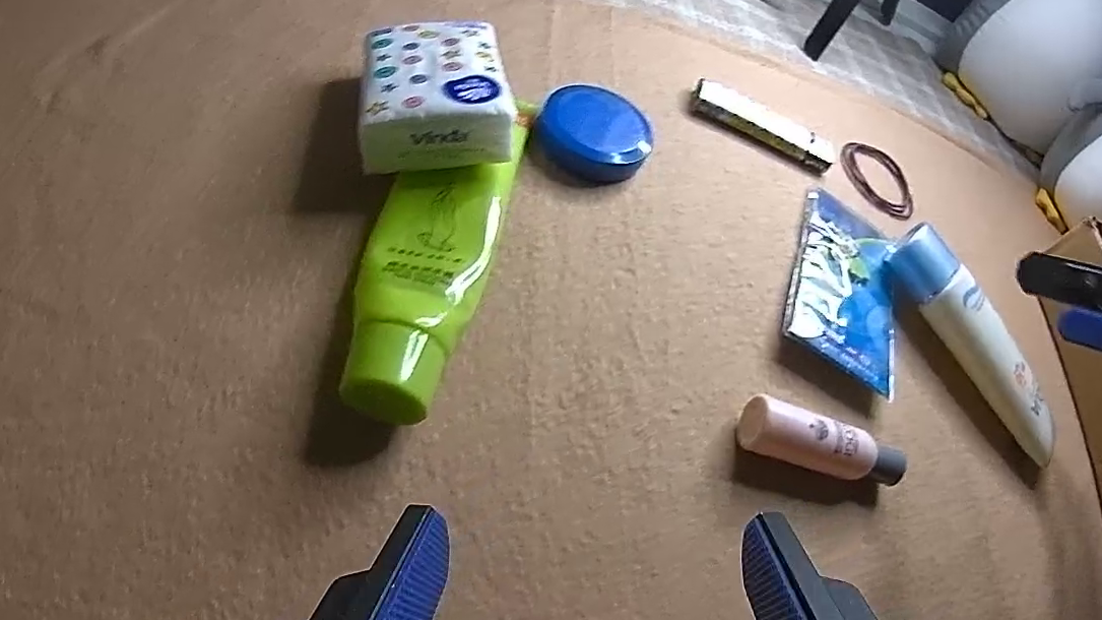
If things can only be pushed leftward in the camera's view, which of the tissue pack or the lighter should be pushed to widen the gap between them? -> the tissue pack
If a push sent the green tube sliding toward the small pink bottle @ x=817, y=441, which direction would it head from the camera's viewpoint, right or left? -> right
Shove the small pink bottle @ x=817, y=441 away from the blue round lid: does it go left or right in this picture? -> right
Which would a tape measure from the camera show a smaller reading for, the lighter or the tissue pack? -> the tissue pack
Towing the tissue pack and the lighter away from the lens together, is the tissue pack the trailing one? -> yes
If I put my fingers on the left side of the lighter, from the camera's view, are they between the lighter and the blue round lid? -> yes
